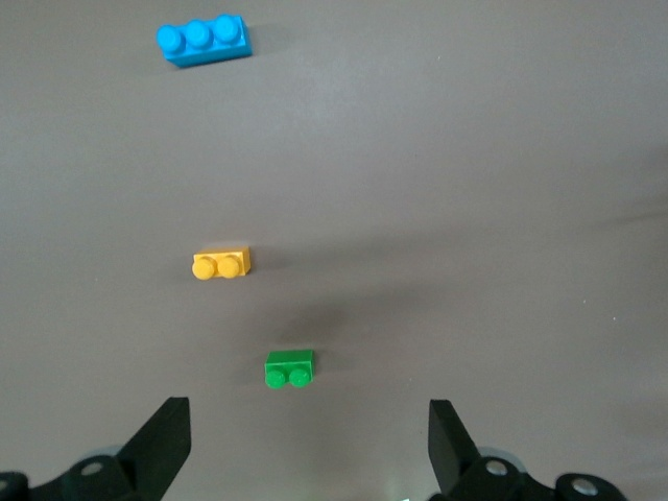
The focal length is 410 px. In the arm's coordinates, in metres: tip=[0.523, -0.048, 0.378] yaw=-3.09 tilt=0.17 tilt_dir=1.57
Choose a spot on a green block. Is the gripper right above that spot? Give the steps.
Green block: pixel (284, 365)
Spot straight below the gripper: (331, 229)
Offset right in the image ~ -0.065 m
Offset up in the image ~ -0.175 m
Image right, in the arm's axes = (cos(yaw), sin(yaw)) = (cos(-3.09), sin(-3.09)) = (-0.999, -0.052)
Image up, in the arm's axes = (-sin(yaw), cos(yaw)) = (0.052, -0.999)
Move = offset right * image right + offset up * image up = -0.065 * (-0.999, -0.052) + (-0.175) * (0.052, -0.999) = (0.056, 0.178) m
Target = tip + move = (0.523, -0.048) + (0.056, 0.178) = (0.579, 0.130) m
Length of the move = sqrt(0.056**2 + 0.178**2) = 0.187 m
Lined up (within 0.02 m)? 0.187 >= 0.02, so no
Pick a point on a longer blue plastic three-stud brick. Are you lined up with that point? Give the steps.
Longer blue plastic three-stud brick: pixel (198, 42)
Spot straight below the gripper: (331, 229)
Offset right in the image ~ -0.141 m
Offset up in the image ~ 0.219 m
Image right, in the arm's axes = (cos(yaw), sin(yaw)) = (cos(-3.09), sin(-3.09)) = (-0.999, -0.052)
Image up, in the arm's axes = (-sin(yaw), cos(yaw)) = (0.052, -0.999)
Move = offset right * image right + offset up * image up = -0.141 * (-0.999, -0.052) + 0.219 * (0.052, -0.999) = (0.152, -0.211) m
Target = tip + move = (0.523, -0.048) + (0.152, -0.211) = (0.675, -0.259) m
Length of the move = sqrt(0.152**2 + (-0.211)**2) = 0.260 m
Lined up (within 0.02 m)? 0.260 >= 0.02, so no
